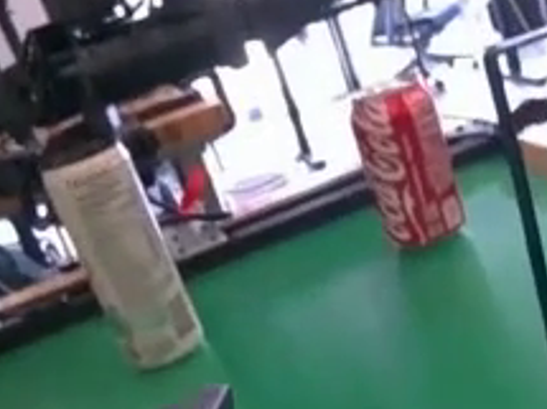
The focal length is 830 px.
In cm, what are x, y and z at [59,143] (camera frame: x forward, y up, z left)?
(65.4, 4.4, 15.7)

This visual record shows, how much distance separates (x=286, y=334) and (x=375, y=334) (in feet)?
0.259

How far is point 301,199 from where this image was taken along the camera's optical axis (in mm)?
866

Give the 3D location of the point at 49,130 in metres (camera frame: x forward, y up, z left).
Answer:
(0.692, 0.056, 0.174)

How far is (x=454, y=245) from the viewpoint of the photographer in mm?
635

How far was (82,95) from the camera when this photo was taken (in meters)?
0.664

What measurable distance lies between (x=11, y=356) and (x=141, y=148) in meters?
0.244

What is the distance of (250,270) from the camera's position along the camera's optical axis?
74.8cm

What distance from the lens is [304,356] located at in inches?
21.20

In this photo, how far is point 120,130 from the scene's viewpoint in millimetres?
701

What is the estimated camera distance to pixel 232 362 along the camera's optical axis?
573 mm

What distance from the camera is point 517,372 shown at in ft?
1.377

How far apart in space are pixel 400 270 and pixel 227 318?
0.143 m

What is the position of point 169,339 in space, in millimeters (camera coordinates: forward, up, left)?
(611, -100, 74)

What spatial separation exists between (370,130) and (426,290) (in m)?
0.133

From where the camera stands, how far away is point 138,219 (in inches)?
23.39
